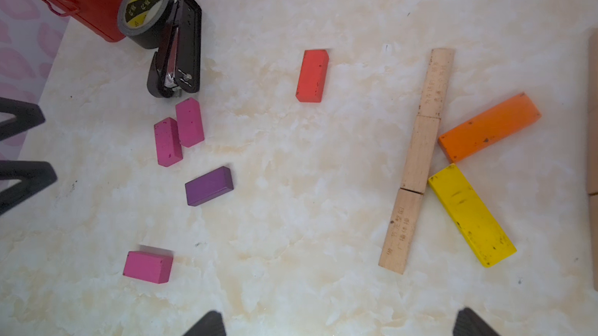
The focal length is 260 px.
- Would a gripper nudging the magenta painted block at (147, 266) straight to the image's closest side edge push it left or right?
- left
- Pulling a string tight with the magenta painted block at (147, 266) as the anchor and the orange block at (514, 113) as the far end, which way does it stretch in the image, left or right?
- right
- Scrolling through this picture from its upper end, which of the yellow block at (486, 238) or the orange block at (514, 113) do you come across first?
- the orange block
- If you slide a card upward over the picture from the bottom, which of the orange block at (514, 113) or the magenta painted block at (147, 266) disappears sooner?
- the magenta painted block
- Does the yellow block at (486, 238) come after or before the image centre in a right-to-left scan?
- before
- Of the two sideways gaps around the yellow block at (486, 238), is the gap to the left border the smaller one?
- no
